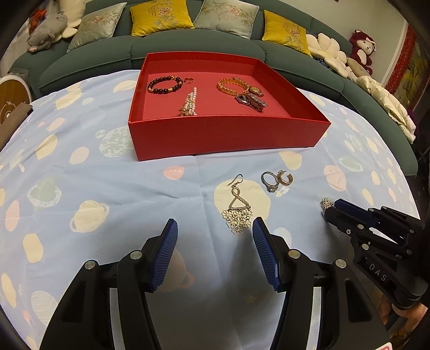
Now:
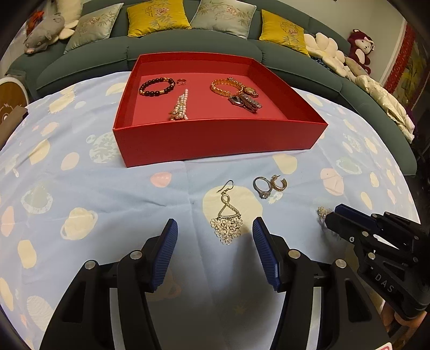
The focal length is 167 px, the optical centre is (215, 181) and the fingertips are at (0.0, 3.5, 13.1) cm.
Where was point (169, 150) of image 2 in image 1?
[181, 144]
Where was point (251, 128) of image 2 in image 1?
[257, 125]
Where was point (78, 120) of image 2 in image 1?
[86, 116]
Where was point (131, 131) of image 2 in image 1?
[144, 126]
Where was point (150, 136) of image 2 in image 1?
[164, 131]
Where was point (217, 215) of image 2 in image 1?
[228, 206]
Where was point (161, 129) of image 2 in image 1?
[172, 124]
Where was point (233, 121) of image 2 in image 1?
[241, 118]
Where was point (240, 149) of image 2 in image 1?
[248, 145]
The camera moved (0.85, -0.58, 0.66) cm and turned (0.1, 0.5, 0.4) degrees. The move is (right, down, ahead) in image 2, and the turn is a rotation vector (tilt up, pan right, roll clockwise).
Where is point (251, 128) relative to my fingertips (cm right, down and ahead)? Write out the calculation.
Same point in image 1: (257, 125)
Lens distortion: small
With the camera's turn undone = (257, 125) rotated by (-0.1, -0.5, -0.4) degrees = (255, 125)
Shift in x = 255 - 251 = 4 px, too small to triangulate
Depth ≈ 14.8 cm
Right of the camera ≈ 3.3 cm
Down from the camera ≈ -4.9 cm
Offset = (right, down, depth) - fingertips = (3.3, -4.9, 14.8) - (0.0, 3.5, 13.1) = (3.3, -8.4, 1.7) cm
Between the fingers? no
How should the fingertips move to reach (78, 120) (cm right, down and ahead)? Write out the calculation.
Same point in image 1: (86, 116)
Lens distortion: too large to triangulate
Depth ≈ 17.7 cm
Right of the camera ≈ -21.0 cm
Down from the camera ≈ -9.2 cm
Offset = (right, down, depth) - fingertips = (-21.0, -9.2, 17.7) - (0.0, 3.5, 13.1) = (-21.0, -12.7, 4.6) cm
Between the fingers? no
